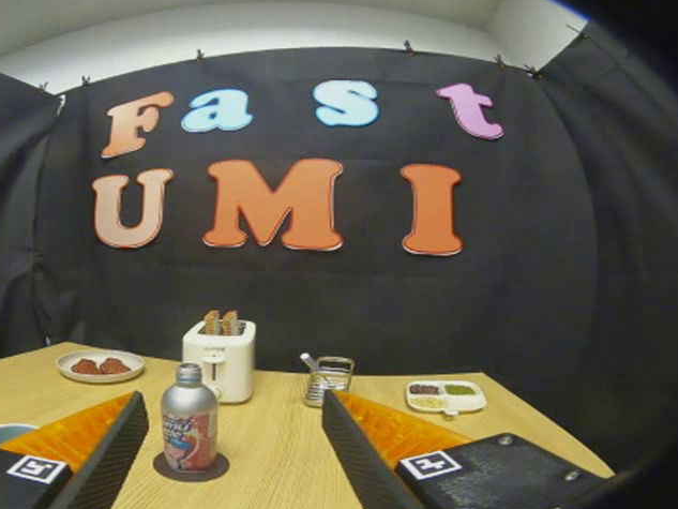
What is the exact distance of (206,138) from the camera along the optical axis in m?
0.867

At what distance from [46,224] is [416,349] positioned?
1187 millimetres

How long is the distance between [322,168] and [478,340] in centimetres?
64.7

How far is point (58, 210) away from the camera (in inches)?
32.84

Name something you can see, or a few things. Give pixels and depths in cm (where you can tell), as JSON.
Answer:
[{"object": "tray", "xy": [445, 397], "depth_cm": 63.1}, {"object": "white toaster", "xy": [221, 359], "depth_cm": 53.8}, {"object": "plate", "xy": [100, 367], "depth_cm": 61.4}, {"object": "small metal rack", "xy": [328, 378], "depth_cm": 61.9}, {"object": "dark round coaster", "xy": [204, 476], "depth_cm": 32.4}, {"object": "cup", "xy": [9, 433]}]

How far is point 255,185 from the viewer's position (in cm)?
86.3

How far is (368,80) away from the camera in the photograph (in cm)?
88.4

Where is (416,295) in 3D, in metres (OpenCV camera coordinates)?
(0.198, 0.111, 0.867)

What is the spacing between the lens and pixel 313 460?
0.408 meters

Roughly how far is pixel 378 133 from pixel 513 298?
608 millimetres

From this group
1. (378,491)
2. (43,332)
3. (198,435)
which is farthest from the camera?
(43,332)

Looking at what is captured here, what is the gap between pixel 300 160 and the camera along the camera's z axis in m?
0.867

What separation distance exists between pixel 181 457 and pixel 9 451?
349 mm

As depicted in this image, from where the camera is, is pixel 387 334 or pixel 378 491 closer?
pixel 378 491

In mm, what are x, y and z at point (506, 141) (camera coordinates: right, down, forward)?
(517, -367, 895)

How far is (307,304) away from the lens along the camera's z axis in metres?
0.859

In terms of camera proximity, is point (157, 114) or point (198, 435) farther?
point (157, 114)

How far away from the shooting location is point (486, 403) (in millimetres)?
602
